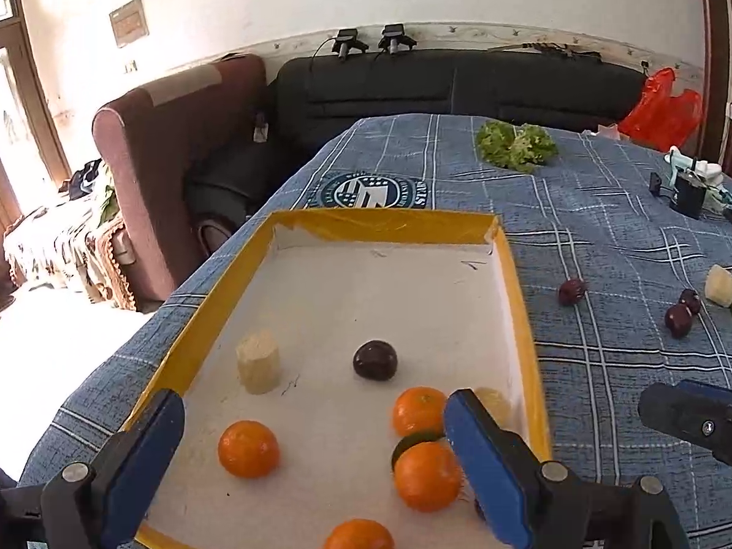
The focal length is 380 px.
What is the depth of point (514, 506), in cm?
6.1
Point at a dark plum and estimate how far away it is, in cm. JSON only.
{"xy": [376, 360], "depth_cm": 23.6}
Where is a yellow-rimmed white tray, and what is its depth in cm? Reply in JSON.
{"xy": [516, 308], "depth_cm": 23.6}
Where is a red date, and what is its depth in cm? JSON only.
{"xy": [572, 292], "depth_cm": 26.0}
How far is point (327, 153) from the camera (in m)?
0.587
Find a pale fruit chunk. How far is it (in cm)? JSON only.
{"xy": [259, 363], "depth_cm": 23.7}
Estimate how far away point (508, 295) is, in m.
0.261
